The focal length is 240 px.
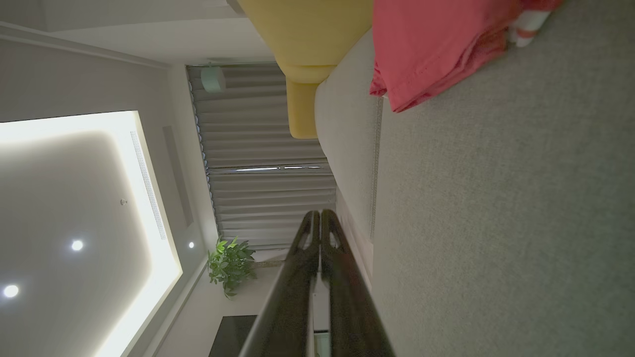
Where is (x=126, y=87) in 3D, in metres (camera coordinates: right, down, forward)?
(-2.014, -1.166, 2.498)

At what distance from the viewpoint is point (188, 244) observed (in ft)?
12.191

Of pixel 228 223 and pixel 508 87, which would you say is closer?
pixel 508 87

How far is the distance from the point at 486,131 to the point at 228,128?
12.413 feet

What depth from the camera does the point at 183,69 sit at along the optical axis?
3.184 metres

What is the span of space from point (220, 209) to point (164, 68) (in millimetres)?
2119

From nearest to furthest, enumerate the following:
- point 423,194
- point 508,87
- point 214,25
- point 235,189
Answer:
point 508,87
point 423,194
point 214,25
point 235,189

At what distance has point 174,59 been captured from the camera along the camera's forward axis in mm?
2751

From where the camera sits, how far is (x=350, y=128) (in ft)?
2.140

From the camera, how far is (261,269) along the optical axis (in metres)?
3.729

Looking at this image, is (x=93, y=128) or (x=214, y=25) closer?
(x=214, y=25)

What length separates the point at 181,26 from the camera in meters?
1.587

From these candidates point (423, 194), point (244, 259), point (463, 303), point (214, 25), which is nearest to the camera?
point (463, 303)

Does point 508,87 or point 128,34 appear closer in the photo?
point 508,87

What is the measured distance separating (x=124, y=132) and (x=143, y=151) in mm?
265

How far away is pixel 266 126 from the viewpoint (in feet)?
11.586

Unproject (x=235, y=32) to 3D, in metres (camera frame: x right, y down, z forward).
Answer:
(-0.615, -1.238, 1.799)

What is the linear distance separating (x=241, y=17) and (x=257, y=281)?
318.7 centimetres

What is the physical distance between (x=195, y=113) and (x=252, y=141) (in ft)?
2.805

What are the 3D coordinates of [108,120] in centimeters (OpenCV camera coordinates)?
(-207.8, -76.9, 235.5)

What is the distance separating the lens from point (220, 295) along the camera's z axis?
331.8 cm

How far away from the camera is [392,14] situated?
17.0 centimetres

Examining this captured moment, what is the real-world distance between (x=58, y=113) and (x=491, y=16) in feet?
9.048
